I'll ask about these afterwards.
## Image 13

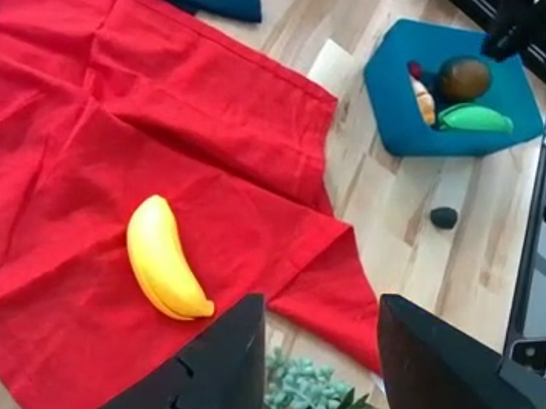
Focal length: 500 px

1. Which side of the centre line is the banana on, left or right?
left
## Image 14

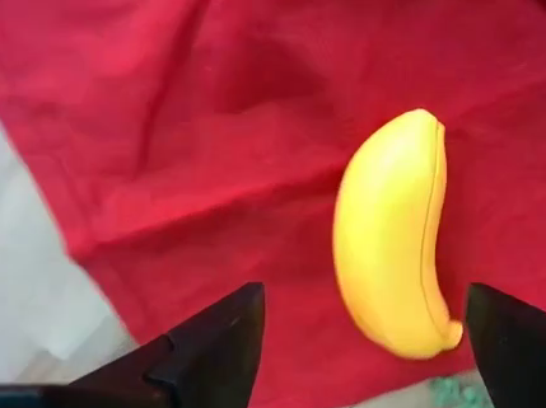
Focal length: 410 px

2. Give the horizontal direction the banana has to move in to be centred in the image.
left
